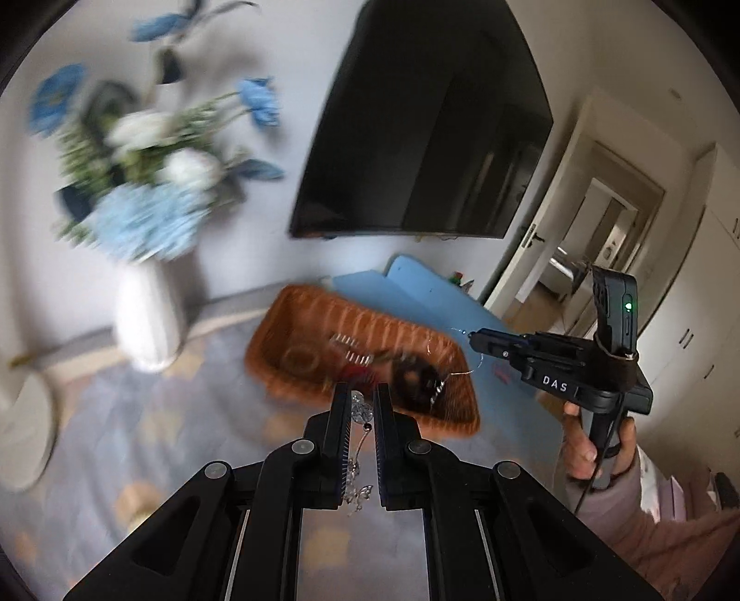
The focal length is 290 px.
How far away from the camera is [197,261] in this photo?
34.8 centimetres

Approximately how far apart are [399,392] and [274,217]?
313 mm

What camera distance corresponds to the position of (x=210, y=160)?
0.623 feet

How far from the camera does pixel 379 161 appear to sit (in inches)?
13.08

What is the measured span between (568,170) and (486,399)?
1629mm

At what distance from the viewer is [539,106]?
21.64 inches

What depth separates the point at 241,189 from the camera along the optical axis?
33.0 centimetres

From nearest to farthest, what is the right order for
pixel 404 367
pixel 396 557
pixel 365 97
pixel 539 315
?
pixel 396 557 < pixel 365 97 < pixel 404 367 < pixel 539 315

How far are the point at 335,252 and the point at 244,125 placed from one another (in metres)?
0.320

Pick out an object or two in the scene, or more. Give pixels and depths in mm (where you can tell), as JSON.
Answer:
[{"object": "orange wicker basket", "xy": [296, 319], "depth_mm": 417}, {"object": "silver butterfly chain", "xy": [359, 495]}, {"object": "thin wire hoop", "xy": [451, 352]}]

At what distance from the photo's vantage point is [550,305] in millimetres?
3967

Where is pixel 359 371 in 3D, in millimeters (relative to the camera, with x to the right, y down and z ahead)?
(-6, 73, 374)

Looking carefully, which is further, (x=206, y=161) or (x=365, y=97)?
(x=365, y=97)

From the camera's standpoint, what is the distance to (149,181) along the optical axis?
0.549 feet

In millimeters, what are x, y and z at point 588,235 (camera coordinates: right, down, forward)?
(4317, -1541, 4043)

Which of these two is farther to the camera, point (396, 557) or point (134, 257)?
point (396, 557)

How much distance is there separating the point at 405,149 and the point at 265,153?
0.192 metres

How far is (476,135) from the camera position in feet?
1.418
